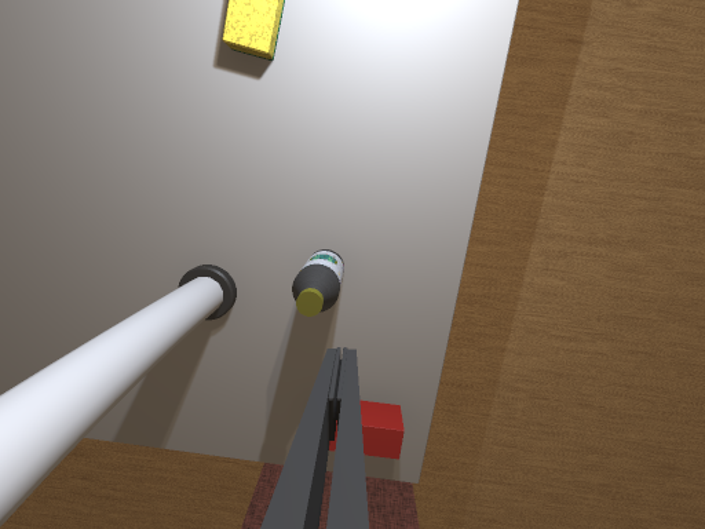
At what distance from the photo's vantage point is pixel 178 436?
65.9cm

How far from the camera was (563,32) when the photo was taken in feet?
4.290

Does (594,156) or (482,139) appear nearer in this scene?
(482,139)

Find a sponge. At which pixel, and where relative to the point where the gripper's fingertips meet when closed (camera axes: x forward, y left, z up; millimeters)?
(254, 26), offset (319, 126, 359)

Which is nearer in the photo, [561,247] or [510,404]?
[561,247]

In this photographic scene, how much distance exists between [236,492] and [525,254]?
5.854 feet

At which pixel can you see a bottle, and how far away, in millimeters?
(318, 283), 430 millimeters

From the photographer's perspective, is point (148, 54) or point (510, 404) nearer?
point (148, 54)

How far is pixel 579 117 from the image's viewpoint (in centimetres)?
136.9

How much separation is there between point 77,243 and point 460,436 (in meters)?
1.684

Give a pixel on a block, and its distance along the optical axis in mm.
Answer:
[379,430], 566 mm

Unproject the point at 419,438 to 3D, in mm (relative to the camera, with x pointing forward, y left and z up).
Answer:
(645, -120, -312)

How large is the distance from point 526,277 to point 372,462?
3.751 feet

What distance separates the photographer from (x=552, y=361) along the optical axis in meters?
1.591

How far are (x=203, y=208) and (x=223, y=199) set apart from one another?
37mm

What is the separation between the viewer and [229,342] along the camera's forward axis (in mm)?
615

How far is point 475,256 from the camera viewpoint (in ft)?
4.918

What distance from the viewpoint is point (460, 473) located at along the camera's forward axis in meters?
1.733

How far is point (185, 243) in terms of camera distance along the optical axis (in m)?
0.579

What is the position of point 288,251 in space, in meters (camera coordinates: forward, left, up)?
(0.576, 0.103, 0.021)
